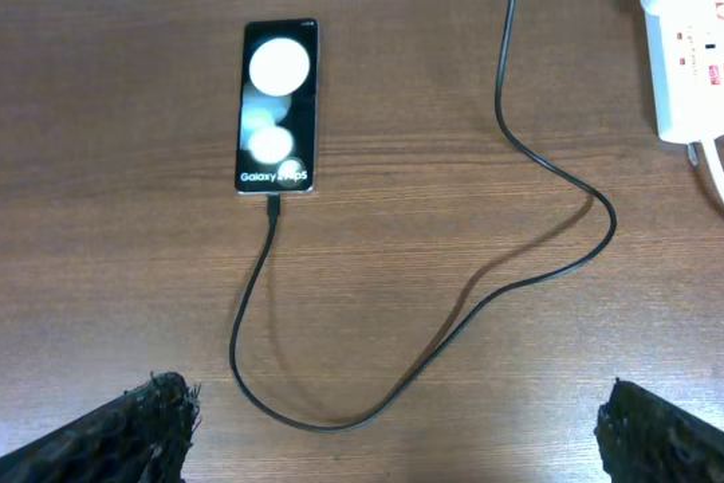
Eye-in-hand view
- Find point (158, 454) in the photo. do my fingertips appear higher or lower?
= higher
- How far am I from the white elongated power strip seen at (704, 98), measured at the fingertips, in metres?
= 0.379
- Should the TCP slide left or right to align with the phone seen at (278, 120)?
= left
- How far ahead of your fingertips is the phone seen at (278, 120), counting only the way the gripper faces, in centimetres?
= 32.6
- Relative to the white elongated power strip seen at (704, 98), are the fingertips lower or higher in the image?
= lower
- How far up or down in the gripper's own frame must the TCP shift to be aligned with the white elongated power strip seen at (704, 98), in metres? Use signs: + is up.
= 0.031
